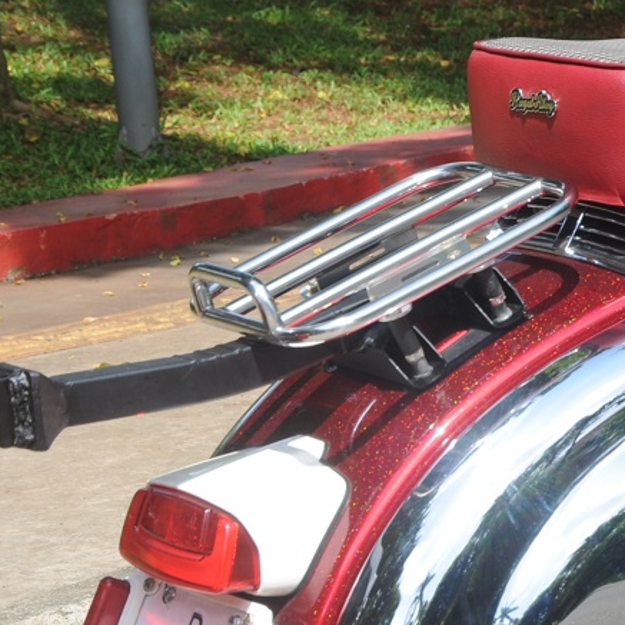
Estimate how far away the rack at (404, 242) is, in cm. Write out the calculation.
Opposite edges: (218, 324), (560, 184)
Physical size ≈ 27.2 cm
Size in the image = √((560 − 218)² + (324 − 184)²) = 370 px
Focal length ≈ 3640 px
Depth = focal length × physical size ÷ size in the image = 3640 × 27.2 ÷ 370 = 267.6 cm
